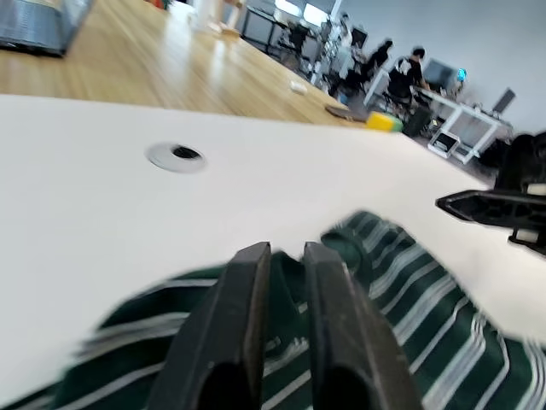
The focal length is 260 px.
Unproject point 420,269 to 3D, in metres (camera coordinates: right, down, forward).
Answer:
(0.127, 0.042, 0.233)

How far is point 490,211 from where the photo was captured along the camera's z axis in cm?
19.4

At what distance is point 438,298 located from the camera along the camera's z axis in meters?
0.21

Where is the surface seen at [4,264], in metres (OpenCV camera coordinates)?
(-0.159, 0.024, 0.148)

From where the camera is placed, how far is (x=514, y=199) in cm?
19.0

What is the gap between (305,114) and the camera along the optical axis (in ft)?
1.99

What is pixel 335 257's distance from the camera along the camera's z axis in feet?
0.27

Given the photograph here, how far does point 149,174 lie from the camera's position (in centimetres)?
24.4

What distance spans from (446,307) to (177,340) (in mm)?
225

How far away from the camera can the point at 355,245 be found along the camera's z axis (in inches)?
9.77

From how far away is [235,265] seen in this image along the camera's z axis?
76mm

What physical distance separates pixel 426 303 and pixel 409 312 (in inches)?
0.77

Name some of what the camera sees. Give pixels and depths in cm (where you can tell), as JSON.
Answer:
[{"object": "dark point", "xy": [184, 153], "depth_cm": 28.8}, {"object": "striped cloth", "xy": [409, 298]}]

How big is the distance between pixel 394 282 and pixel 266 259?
0.18m
